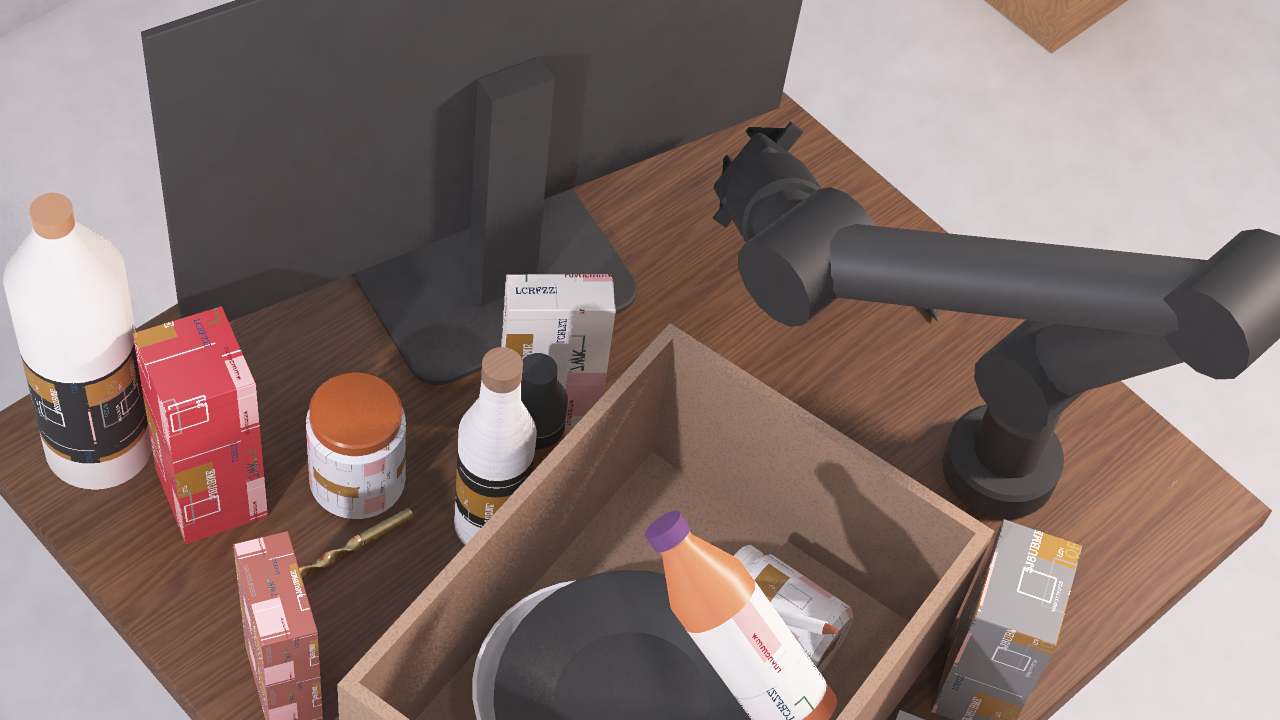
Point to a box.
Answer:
[564, 330]

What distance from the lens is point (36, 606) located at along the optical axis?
2.695 m

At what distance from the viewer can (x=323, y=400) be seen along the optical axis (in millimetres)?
1725

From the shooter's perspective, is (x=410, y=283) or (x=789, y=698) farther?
(x=410, y=283)

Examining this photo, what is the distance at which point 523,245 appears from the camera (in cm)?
187.3

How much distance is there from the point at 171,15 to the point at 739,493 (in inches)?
69.36

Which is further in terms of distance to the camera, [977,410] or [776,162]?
[977,410]

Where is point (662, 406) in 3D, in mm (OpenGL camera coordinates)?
(18, -38, -1795)

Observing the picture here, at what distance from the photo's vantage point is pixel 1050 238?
3177 millimetres

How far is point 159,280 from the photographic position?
2.989 meters

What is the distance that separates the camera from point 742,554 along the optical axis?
1.726m

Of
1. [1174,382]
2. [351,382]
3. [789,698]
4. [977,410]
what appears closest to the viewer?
[789,698]

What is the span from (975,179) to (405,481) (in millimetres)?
1610

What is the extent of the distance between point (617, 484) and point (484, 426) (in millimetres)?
197

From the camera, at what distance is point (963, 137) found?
3272 mm

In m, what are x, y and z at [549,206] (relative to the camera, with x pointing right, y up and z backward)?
(-0.082, 0.139, -1.985)

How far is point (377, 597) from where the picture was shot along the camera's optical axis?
1.755 m

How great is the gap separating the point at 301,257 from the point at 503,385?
25.3cm
